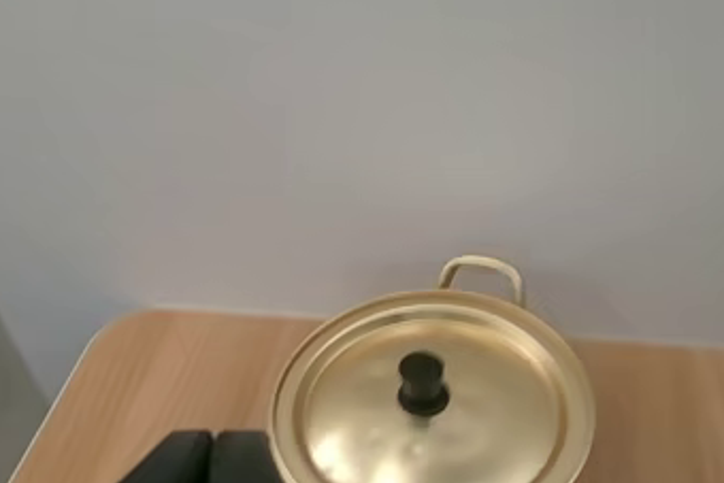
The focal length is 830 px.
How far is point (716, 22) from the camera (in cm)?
39.9
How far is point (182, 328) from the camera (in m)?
0.622
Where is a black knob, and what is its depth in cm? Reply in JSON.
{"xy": [422, 396], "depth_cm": 42.5}
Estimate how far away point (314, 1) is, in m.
0.443
